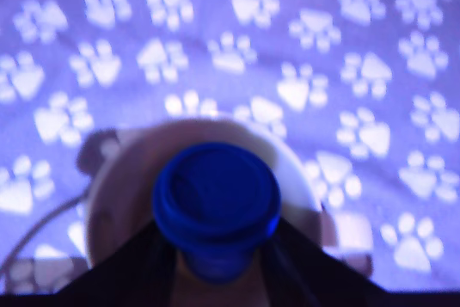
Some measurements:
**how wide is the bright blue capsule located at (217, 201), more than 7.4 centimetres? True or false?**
False

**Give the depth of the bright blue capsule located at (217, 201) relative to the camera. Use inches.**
About 3.6 inches

